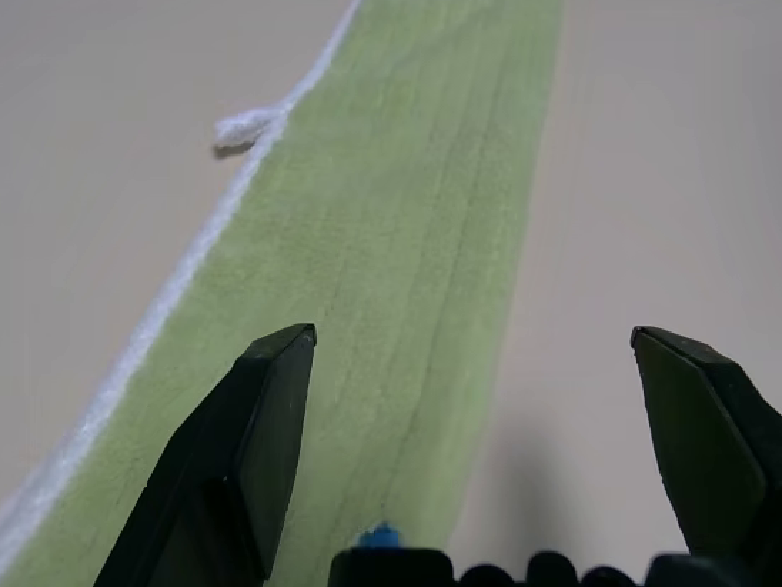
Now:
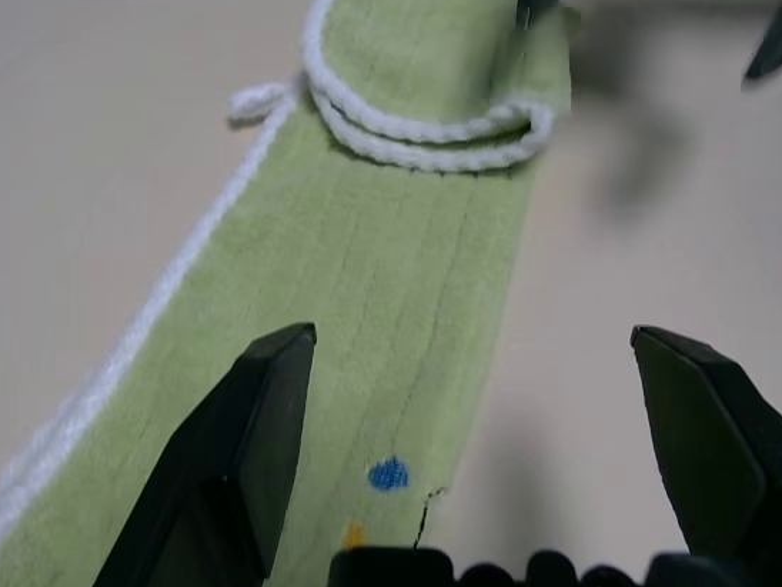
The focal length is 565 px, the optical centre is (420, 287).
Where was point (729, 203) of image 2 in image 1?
[735, 225]
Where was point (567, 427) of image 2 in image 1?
[570, 476]
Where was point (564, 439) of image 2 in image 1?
[567, 489]
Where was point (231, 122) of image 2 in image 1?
[217, 150]
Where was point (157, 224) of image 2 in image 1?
[139, 265]
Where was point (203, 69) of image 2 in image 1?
[186, 95]
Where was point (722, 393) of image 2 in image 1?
on the gripper
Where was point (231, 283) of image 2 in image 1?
[215, 329]
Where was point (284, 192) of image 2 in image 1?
[270, 228]
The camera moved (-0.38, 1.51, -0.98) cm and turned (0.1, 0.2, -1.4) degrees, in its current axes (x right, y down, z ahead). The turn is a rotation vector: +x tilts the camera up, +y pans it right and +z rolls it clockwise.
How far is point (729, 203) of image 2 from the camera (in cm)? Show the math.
Same point in image 1: (735, 225)
Lens distortion: small
With the camera's turn undone = (735, 225) rotated by (-0.1, -0.2, 1.4) degrees = (734, 234)
Shift in y = 234 - 203 = 31 px
Pixels from centre = 234 - 287 = -53 px
Depth = (focal length * move down - pixels from centre * move ahead) / shift = (565 * 1.51 - (-53) * (-0.98)) / 31 = (853.15 - 51.94) / 31 = 801.21 / 31 = 25.8 cm
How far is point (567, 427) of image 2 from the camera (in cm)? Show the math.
Same point in image 1: (570, 476)
Lens distortion: small
With the camera's turn undone = (570, 476) rotated by (-0.1, -0.2, 1.4) degrees = (563, 481)
Shift in y = 481 - 427 = 54 px
Pixels from centre = 481 - 287 = 194 px
Depth = (focal length * move down - pixels from centre * move ahead) / shift = (565 * 1.51 - 194 * (-0.98)) / 54 = (853.15 - (-190.12)) / 54 = 1043.27 / 54 = 19.3 cm
